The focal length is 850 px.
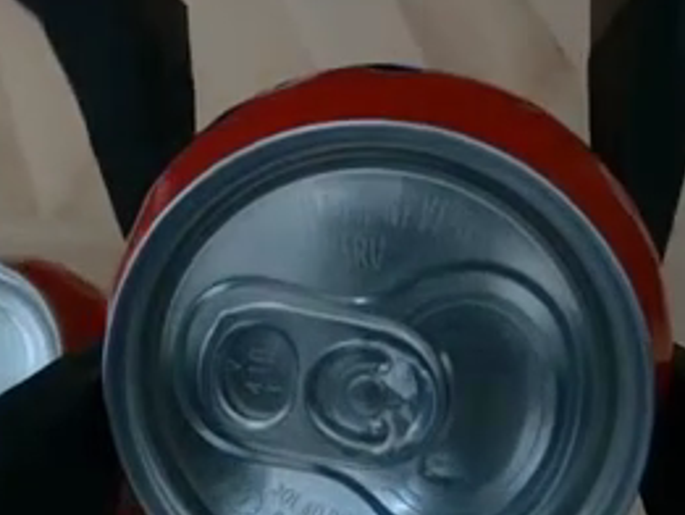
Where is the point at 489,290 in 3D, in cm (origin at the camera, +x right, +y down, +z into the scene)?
(1.4, 0.3, 8.2)

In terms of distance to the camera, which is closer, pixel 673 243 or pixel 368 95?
pixel 368 95

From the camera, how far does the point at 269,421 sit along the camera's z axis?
0.281 feet

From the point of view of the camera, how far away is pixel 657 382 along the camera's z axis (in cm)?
8.7

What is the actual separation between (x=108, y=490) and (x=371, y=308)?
0.121ft

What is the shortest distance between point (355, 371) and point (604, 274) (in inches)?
1.00

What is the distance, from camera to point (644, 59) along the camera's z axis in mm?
127

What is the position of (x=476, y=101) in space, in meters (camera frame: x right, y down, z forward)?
(0.013, -0.016, 0.086)

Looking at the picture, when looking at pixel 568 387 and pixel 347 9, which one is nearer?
pixel 568 387

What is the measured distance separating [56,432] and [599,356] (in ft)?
0.169

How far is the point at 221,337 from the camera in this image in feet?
0.280

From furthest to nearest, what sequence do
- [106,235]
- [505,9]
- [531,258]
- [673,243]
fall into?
[505,9]
[106,235]
[673,243]
[531,258]

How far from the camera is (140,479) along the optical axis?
8.8 cm

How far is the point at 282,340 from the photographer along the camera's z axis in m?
0.085

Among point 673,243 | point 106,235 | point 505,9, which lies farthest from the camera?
point 505,9

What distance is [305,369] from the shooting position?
8.5cm

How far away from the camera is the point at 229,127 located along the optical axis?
86 millimetres

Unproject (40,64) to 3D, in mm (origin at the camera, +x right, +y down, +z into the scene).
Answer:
(-146, -93, 401)

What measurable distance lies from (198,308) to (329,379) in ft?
0.049

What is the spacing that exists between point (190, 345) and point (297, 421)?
1.3 centimetres

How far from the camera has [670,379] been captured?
9.4 cm

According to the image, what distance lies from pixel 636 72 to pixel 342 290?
0.226 feet

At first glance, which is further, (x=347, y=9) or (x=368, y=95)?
(x=347, y=9)
